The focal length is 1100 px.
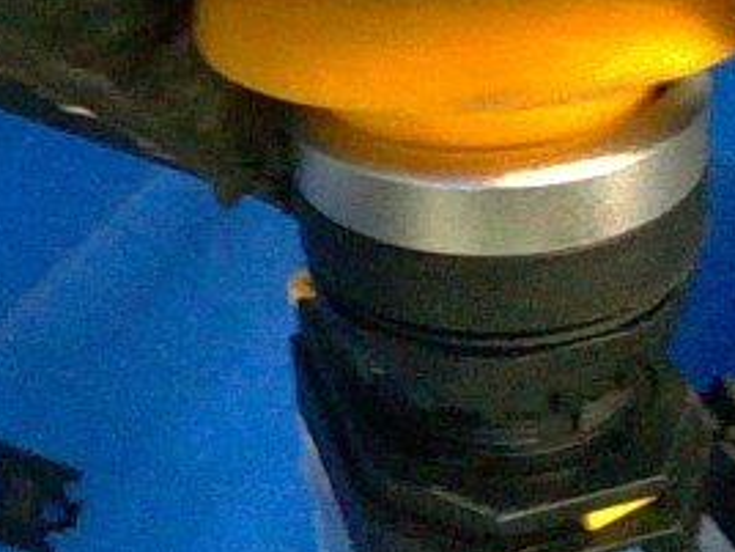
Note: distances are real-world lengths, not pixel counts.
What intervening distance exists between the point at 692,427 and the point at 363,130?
0.122ft

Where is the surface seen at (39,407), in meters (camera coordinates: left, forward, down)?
(0.103, 0.338, 0.041)

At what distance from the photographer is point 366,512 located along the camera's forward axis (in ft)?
0.275

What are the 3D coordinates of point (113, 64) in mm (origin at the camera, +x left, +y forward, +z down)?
(17, 71, -14)

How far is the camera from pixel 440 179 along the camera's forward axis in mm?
68

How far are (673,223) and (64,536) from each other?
283mm

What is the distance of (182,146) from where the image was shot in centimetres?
7.8

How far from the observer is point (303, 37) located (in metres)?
0.064

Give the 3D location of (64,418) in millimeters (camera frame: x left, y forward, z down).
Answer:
(96, 340, 45)

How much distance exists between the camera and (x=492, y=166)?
0.223ft

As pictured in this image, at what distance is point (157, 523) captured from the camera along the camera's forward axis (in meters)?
0.339

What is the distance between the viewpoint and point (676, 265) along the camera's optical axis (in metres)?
0.077

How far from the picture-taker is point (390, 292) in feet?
0.245

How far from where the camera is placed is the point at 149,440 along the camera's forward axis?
350mm
